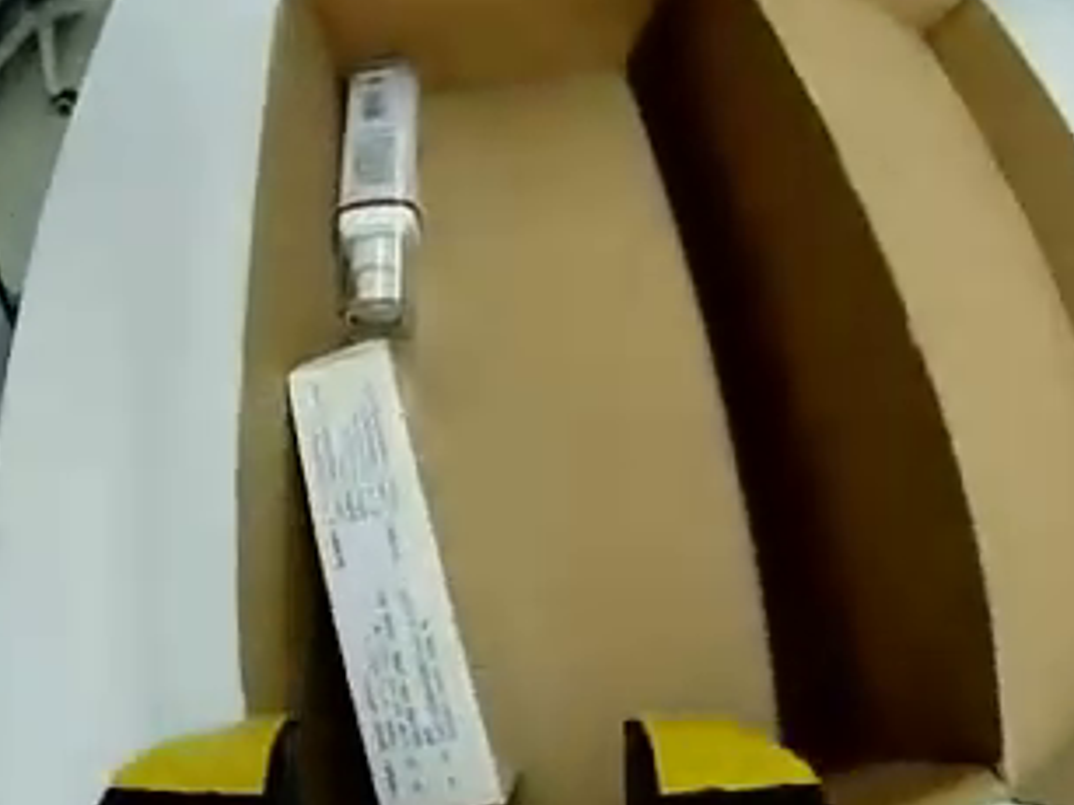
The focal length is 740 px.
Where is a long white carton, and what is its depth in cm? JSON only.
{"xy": [439, 778], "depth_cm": 14.6}
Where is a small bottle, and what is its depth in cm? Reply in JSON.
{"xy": [376, 211], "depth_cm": 24.9}
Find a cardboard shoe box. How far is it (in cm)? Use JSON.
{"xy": [813, 446], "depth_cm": 19.8}
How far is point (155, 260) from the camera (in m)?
0.296
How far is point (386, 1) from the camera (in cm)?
25.5
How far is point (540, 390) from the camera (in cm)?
24.7
